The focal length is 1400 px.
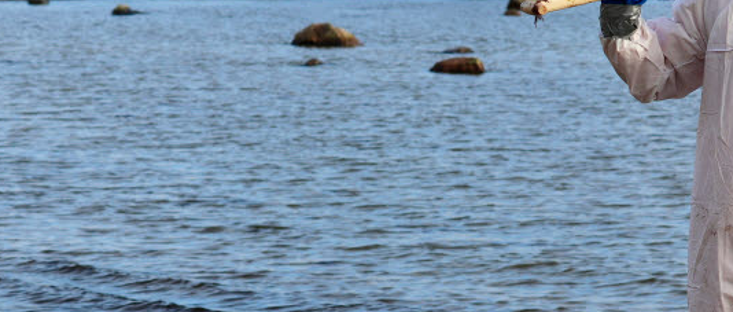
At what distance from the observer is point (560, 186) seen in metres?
15.8

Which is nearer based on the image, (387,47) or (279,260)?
(279,260)

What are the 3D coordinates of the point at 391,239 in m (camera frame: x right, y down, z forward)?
(0.24, 0.78, 13.01)

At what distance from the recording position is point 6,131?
69.7 ft

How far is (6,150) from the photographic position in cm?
1925

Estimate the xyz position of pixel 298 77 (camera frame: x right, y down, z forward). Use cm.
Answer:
(-140, -162, 2911)

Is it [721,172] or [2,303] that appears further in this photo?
[2,303]

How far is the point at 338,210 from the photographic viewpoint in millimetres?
14613

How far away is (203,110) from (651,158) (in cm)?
878

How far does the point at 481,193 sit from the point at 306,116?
7.76 metres

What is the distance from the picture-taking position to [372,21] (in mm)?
43331

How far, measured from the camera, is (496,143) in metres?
19.4

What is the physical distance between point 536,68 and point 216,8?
21.3m

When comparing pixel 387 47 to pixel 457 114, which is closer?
pixel 457 114

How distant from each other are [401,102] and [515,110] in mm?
2309

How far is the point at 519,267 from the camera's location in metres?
11.6

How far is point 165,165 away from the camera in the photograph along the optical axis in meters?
17.9

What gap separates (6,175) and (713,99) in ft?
46.0

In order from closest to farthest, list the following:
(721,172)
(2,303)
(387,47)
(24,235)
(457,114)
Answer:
(721,172), (2,303), (24,235), (457,114), (387,47)

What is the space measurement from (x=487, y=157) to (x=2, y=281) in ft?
26.9

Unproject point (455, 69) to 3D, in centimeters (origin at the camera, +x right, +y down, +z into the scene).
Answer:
(186, -181, 2929)

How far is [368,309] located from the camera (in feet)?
33.9

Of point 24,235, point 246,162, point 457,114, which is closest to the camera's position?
point 24,235
